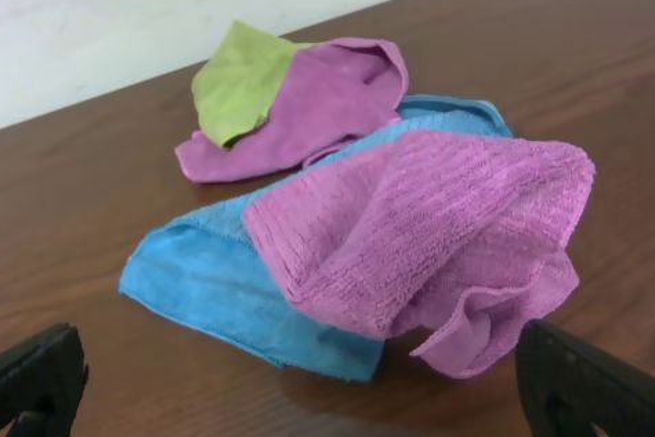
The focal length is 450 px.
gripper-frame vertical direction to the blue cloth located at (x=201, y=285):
down
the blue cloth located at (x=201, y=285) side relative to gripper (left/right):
left
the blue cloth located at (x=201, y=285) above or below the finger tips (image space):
above
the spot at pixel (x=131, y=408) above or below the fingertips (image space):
below
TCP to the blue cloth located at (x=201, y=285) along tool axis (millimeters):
176
